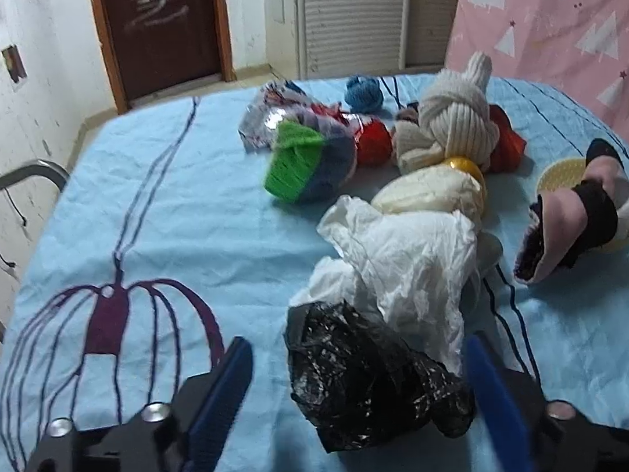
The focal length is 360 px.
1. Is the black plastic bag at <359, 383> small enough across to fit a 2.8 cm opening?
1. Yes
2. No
2. No
